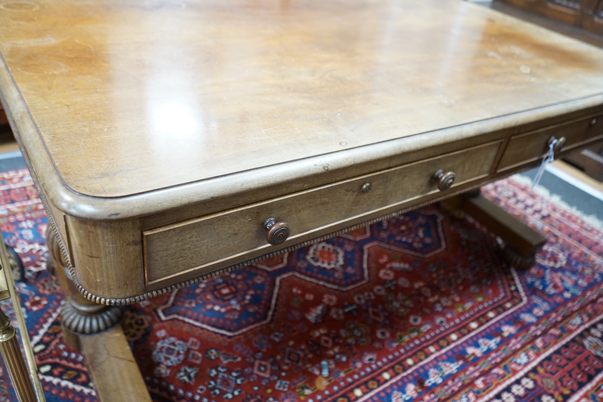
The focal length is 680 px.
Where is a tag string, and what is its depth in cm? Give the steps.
Pixel: (545, 163)
Edges: (533, 187), (556, 139)
Size in the image = √((556 − 533)² + (187 − 139)²) = 53 px
Physical size ≈ 11.3 cm
Distance = focal length × physical size / size in the image = 680 × 11.3 / 53 = 145.0 cm
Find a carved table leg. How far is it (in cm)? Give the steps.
Pixel: (78, 304)
Edges: (46, 231), (93, 332)
Size in the image = √((93 − 46)² + (332 − 231)²) = 111 px
Physical size ≈ 22.6 cm
Distance = focal length × physical size / size in the image = 680 × 22.6 / 111 = 138.5 cm
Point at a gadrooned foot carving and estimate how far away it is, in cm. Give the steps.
Pixel: (89, 321)
Edges: (61, 320), (120, 318)
Size in the image = √((120 − 61)² + (320 − 318)²) = 59 px
Physical size ≈ 12.1 cm
Distance = focal length × physical size / size in the image = 680 × 12.1 / 59 = 139.5 cm
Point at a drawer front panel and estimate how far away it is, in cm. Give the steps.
Pixel: (297, 213)
Edges: (145, 259), (497, 150)
Size in the image = √((497 − 145)² + (259 − 150)²) = 368 px
Physical size ≈ 58.9 cm
Distance = focal length × physical size / size in the image = 680 × 58.9 / 368 = 108.8 cm
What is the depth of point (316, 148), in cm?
107.3
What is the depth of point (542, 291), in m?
1.767
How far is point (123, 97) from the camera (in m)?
1.123
